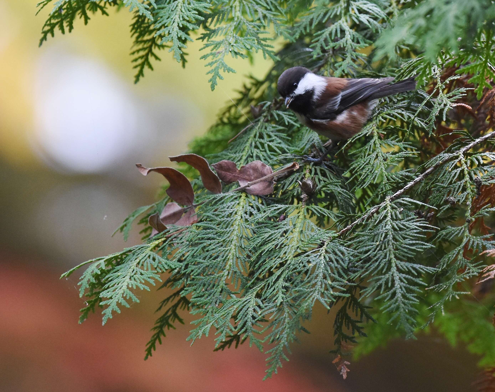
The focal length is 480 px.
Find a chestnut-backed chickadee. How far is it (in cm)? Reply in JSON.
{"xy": [335, 99], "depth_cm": 39.2}
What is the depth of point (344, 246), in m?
0.27
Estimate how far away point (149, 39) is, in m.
0.39
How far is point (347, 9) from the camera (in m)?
0.36
